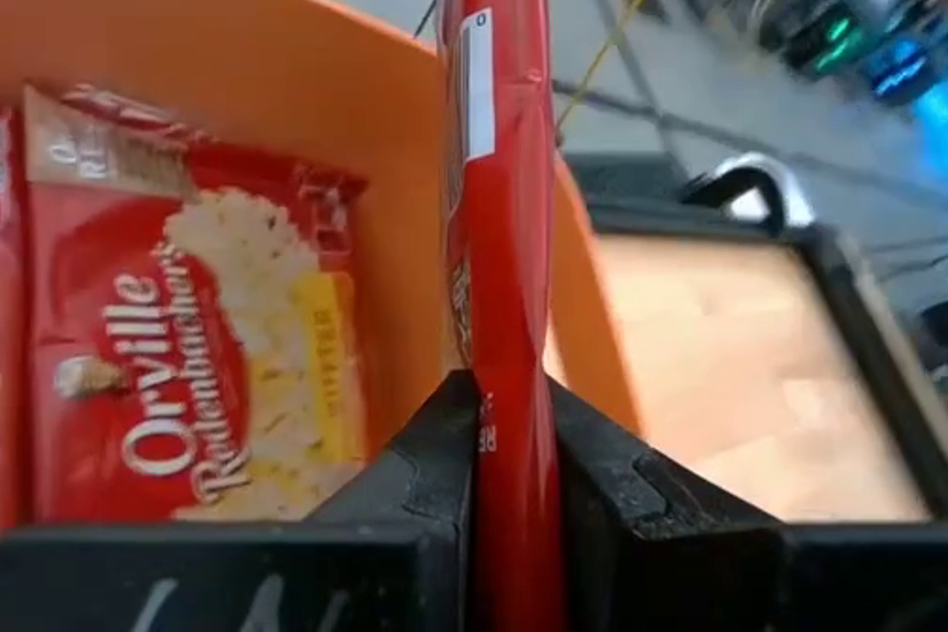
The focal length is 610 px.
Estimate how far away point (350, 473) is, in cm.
17.8
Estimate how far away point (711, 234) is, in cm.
50.3
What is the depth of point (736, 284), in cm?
50.6
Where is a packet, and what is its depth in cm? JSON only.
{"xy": [200, 422], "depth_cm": 15.4}
